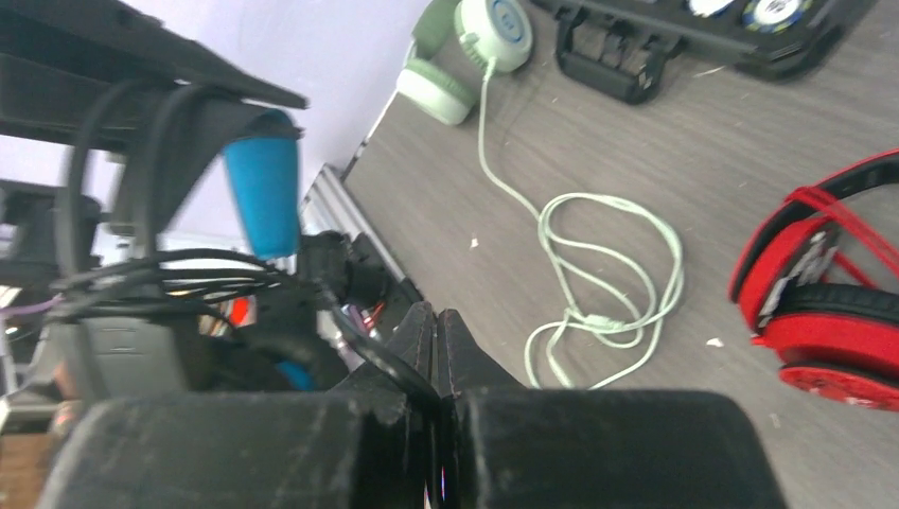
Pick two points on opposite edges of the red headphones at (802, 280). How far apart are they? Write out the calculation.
True size ≈ 9.6 cm
Edges: (732, 280), (870, 280)
Size in pixels = 870 - 732 = 138 px
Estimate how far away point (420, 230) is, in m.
0.635
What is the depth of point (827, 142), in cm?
34.0
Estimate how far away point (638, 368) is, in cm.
39.8
